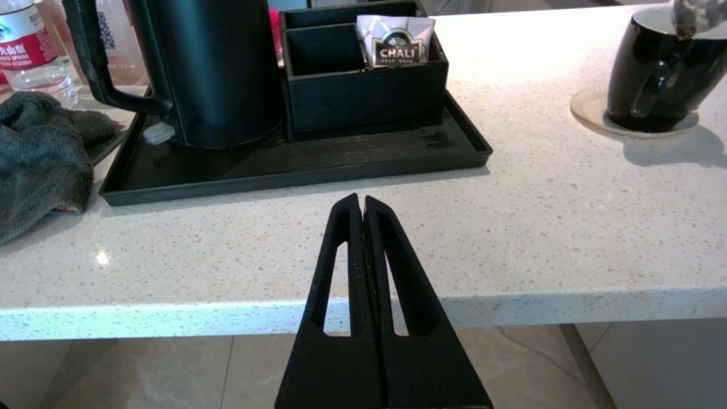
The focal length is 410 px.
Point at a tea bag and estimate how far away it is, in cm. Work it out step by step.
Location: (397, 36)
Edge pixels: (363, 41), (430, 41)
Span in the image = 430 - 363 = 67 px
Physical span ≈ 7.1 cm
Depth = focal length · physical span / span in the image = 410 · 7.1 / 67 = 43.4 cm
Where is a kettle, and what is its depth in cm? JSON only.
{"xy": [204, 38], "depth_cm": 34.9}
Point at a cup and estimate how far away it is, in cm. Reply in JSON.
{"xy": [669, 69], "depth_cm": 34.7}
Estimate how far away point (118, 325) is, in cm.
30.1
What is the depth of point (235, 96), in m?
0.389
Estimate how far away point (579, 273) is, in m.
0.288
